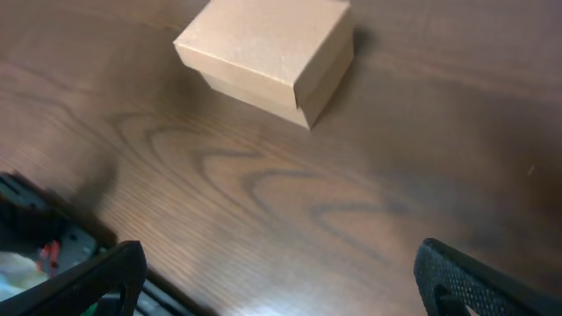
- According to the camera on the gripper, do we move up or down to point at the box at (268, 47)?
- Up
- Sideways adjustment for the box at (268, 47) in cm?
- 1.4 centimetres to the left
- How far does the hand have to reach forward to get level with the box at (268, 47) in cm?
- 28.6 centimetres
